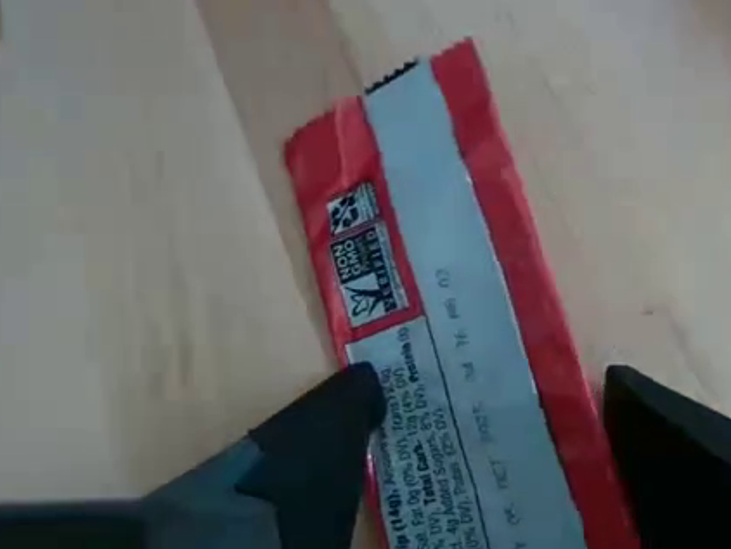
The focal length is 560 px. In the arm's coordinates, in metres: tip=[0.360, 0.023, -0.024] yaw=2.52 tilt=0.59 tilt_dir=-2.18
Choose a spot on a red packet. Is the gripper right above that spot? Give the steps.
Red packet: at (446, 314)
Going straight down, the gripper lands at: (499, 393)
Error right in the image: about -0.010 m
Error up in the image: about 0.012 m
Image right, in the arm's axes = (cos(yaw), sin(yaw)) = (cos(2.52), sin(2.52)) = (-0.813, 0.582)
Image up, in the arm's axes = (-sin(yaw), cos(yaw)) = (-0.582, -0.813)
Move = error right * image right + error up * image up = -0.010 * (-0.813, 0.582) + 0.012 * (-0.582, -0.813) = (0.001, -0.016) m
New position = tip + move = (0.360, 0.023) + (0.001, -0.016) = (0.361, 0.007) m
Length of the move = sqrt(0.001^2 + (-0.016)^2) = 0.016 m
Lined up (within 0.02 m)? 0.016 < 0.02, so yes
